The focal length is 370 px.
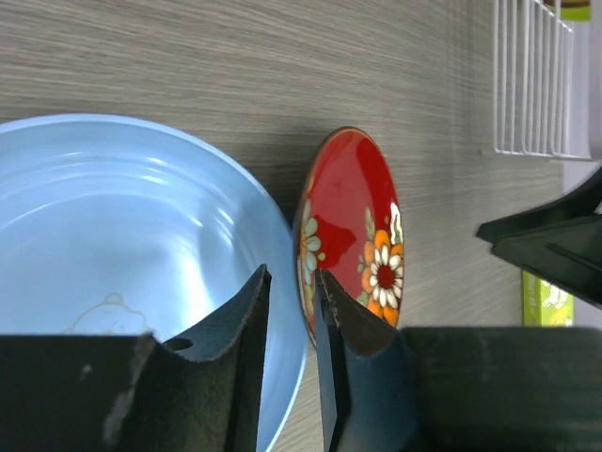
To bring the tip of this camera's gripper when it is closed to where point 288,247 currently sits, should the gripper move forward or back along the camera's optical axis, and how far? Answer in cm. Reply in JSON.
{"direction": "forward", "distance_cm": 5.6}

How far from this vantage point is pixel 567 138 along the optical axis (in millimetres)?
620

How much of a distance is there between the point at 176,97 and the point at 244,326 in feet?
0.485

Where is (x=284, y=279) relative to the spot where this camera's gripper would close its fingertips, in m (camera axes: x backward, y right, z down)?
(-0.062, -0.007, 0.011)

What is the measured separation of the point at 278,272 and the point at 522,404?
18.5 centimetres

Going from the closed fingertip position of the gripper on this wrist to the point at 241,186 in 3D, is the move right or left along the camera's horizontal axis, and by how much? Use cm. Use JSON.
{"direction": "left", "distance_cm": 2.9}

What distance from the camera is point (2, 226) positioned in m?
0.142

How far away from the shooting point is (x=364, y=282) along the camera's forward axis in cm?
26.6

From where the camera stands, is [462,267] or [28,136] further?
[462,267]

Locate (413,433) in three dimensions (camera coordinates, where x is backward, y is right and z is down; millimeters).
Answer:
(-44, 13, 25)

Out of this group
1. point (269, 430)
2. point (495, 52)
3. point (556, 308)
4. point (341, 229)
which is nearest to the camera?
point (269, 430)

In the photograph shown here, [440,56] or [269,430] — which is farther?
[440,56]

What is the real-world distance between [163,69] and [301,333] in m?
0.161

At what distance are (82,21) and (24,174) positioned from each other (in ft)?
0.248

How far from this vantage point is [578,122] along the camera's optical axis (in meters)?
0.671

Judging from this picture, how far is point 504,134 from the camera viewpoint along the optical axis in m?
0.455

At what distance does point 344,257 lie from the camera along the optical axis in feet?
0.817

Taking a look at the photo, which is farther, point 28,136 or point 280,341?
point 280,341

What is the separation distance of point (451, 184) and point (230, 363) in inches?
14.07

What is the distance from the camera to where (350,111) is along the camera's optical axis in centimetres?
27.6

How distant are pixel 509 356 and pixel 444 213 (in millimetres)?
359

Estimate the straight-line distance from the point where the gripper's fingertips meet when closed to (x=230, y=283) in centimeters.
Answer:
7.2

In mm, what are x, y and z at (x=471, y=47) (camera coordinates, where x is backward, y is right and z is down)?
(-395, 183, -195)

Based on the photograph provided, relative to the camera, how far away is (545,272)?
0.864ft

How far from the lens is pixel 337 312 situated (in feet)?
0.314

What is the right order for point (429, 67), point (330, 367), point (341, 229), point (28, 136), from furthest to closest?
point (429, 67) → point (341, 229) → point (28, 136) → point (330, 367)

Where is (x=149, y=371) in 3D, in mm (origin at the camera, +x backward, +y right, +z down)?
(-39, -16, 15)
